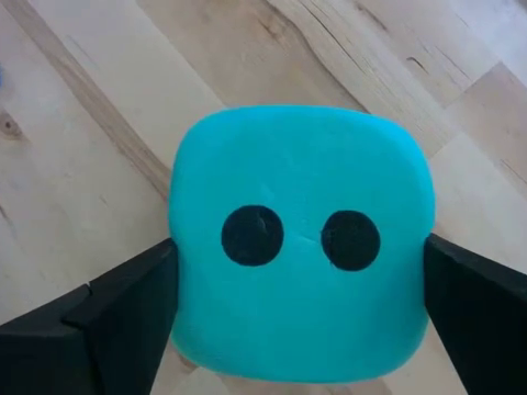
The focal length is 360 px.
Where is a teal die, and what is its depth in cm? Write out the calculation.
Position in the image: (302, 212)
Endpoints: (173, 236), (422, 251)
Size in the image = sqrt((422 - 173)^2 + (251 - 236)^2) = 249 px
Real size ≈ 7.0 cm
Distance = focal length * real size / size in the image = 360 * 7.0 / 249 = 10.1 cm
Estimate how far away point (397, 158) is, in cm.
10.4
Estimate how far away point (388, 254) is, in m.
0.10
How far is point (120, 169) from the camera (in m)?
0.18
